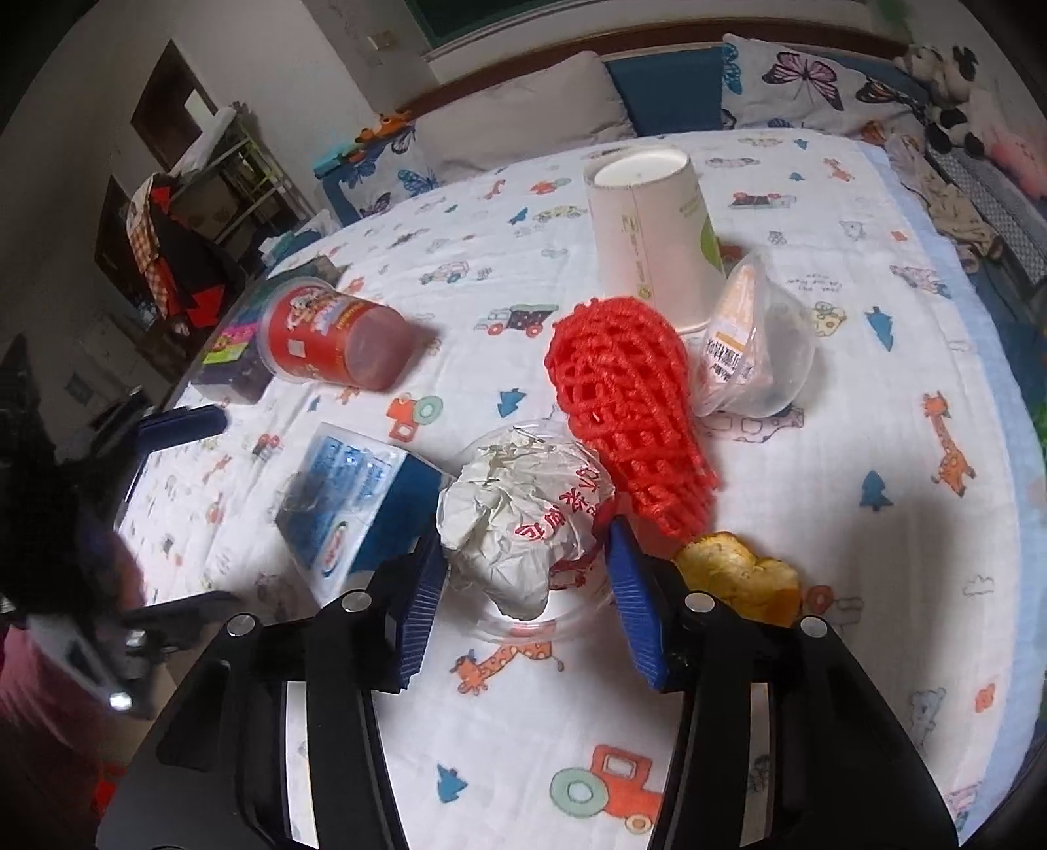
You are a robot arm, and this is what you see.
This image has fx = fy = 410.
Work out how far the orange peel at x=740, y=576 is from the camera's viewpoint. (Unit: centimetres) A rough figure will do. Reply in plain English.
From where the picture was taken, the orange peel at x=740, y=576 is about 11 centimeters away.
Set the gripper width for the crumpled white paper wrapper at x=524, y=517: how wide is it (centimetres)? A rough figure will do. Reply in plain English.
Width-wise, the crumpled white paper wrapper at x=524, y=517 comes in at 4 centimeters.
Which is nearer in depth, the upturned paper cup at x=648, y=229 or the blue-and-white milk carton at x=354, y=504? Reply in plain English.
Of the blue-and-white milk carton at x=354, y=504 and the upturned paper cup at x=648, y=229, the one nearer the lens is the blue-and-white milk carton.
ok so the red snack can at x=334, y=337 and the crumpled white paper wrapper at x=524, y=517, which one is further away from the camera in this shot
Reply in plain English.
Comparing how far the red snack can at x=334, y=337 and the crumpled white paper wrapper at x=524, y=517 are from the camera, the farther is the red snack can.
